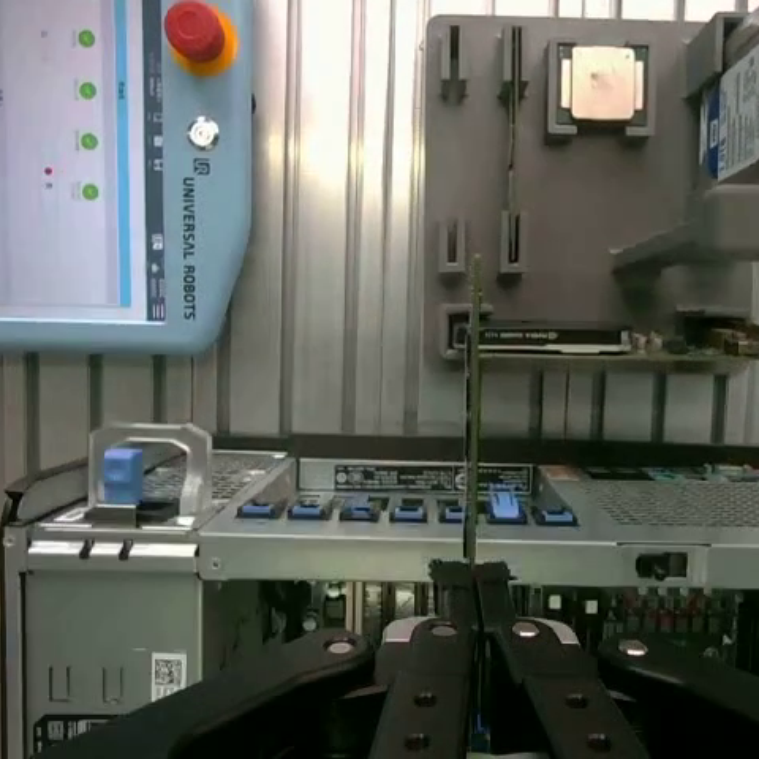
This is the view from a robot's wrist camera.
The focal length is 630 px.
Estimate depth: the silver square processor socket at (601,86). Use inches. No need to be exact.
About 14in

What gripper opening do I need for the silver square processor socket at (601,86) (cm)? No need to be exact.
About 4cm

